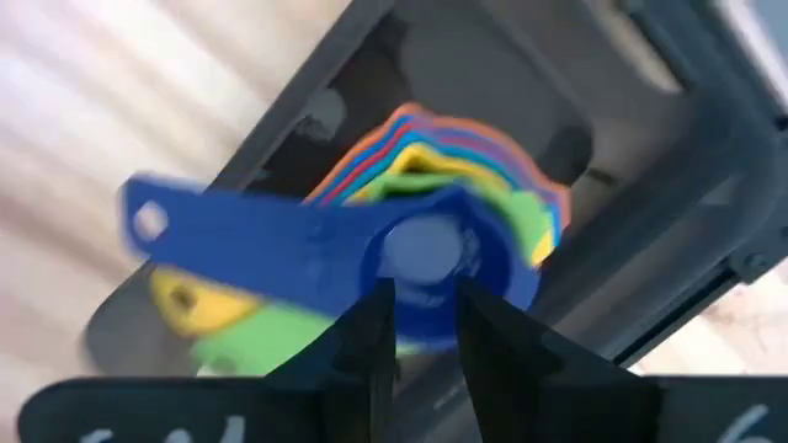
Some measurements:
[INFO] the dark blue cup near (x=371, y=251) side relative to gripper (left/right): Left.
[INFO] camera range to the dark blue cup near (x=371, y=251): 127mm.
